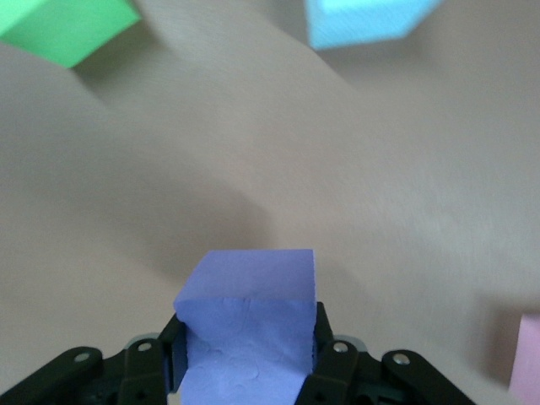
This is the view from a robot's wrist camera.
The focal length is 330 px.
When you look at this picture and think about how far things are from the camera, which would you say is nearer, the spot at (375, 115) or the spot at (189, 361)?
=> the spot at (189, 361)
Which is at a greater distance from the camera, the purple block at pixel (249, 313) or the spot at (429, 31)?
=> the spot at (429, 31)
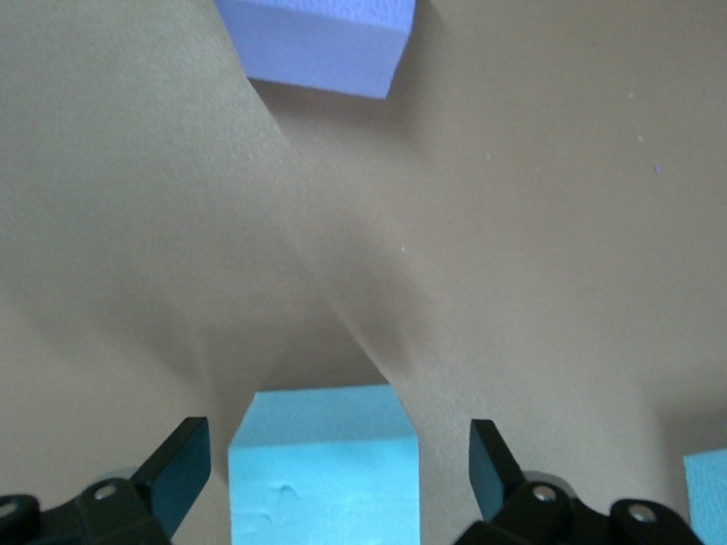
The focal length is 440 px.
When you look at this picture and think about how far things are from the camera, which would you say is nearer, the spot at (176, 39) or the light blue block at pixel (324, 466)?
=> the light blue block at pixel (324, 466)
